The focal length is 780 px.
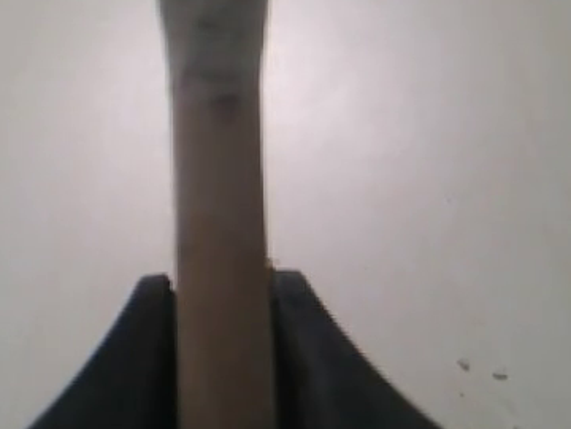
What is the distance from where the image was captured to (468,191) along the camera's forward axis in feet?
1.15

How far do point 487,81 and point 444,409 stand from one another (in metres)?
0.19

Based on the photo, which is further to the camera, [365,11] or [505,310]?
[365,11]

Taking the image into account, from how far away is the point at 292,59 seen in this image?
403 mm

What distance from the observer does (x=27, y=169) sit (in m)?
0.33

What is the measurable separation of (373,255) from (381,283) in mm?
14

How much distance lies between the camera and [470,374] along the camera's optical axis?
0.955 ft

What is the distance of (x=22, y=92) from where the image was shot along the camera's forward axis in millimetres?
365

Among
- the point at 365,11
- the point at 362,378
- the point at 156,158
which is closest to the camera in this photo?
the point at 362,378

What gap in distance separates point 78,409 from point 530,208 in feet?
0.97

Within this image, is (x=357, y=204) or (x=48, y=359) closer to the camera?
(x=48, y=359)

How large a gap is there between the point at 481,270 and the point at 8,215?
0.19 meters

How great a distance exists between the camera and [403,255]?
0.32 meters

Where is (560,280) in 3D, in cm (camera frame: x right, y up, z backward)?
(10.6, -2.4, -32.3)

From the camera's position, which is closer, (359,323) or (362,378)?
(362,378)

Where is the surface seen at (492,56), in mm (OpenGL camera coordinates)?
(109, 84, -421)

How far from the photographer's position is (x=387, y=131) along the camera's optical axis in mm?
373

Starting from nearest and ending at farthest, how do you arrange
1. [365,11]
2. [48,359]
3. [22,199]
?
[48,359], [22,199], [365,11]

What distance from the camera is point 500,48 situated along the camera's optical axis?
0.43 meters

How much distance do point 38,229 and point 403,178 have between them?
0.520ft

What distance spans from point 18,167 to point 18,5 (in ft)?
0.42

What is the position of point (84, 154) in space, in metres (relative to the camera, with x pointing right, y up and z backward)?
(-0.089, 0.026, -0.341)

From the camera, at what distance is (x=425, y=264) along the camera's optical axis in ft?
1.05
